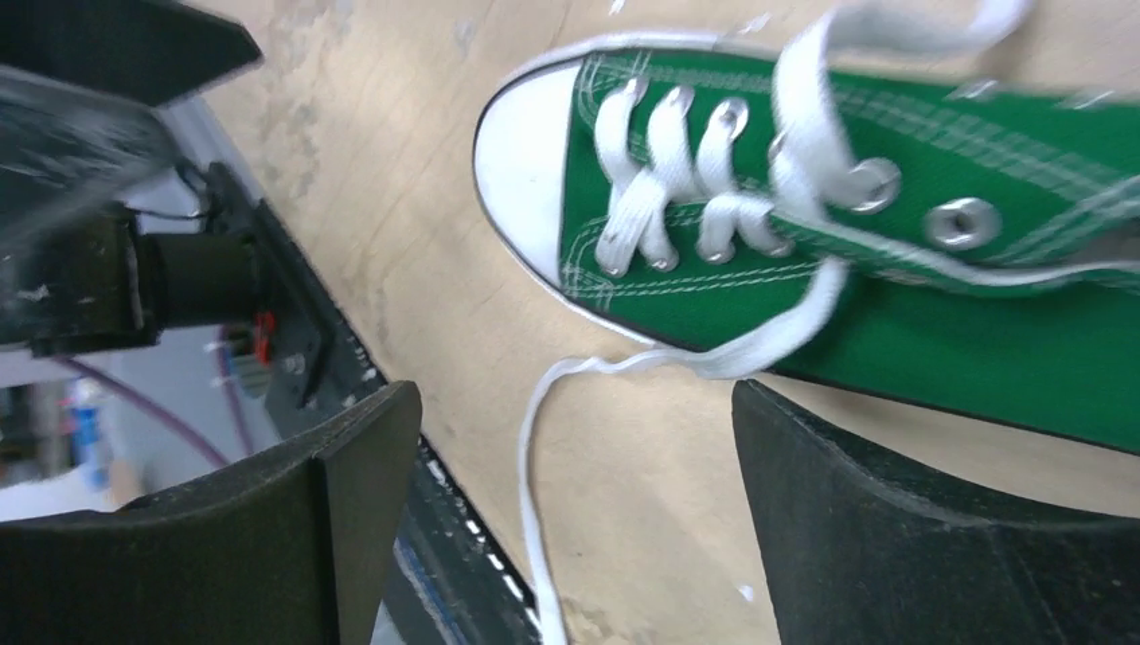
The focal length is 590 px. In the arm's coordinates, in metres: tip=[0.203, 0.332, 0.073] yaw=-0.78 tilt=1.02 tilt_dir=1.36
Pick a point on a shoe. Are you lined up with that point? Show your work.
Shoe: pixel (861, 242)
Going straight down, the gripper lands at: (704, 361)
Error right in the image ≈ 0.065 m
Error up in the image ≈ 0.036 m
Image right, in the arm's axes = (cos(yaw), sin(yaw)) = (cos(-0.78), sin(-0.78)) = (0.711, -0.703)
Image up, in the arm's axes = (-sin(yaw), cos(yaw)) = (0.703, 0.711)
Move = error right × image right + error up × image up = 0.065 × (0.711, -0.703) + 0.036 × (0.703, 0.711) = (0.072, -0.020) m
New position = tip + move = (0.203, 0.332) + (0.072, -0.020) = (0.275, 0.312) m
Length of the move = √(0.072² + (-0.020)²) = 0.075 m
Lined up (within 0.02 m)? 0.075 ≥ 0.02, so no
